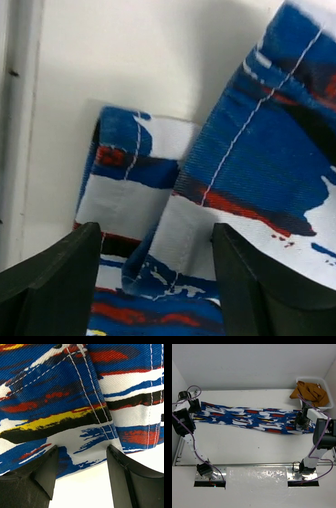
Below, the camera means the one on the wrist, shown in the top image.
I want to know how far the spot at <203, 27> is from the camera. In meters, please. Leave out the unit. 0.143
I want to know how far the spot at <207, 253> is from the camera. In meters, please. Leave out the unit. 0.152
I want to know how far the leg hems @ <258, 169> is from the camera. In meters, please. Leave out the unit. 0.144
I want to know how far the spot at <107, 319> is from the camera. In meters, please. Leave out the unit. 0.164
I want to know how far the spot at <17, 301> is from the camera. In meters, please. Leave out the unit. 0.070
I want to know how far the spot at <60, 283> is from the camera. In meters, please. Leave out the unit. 0.093
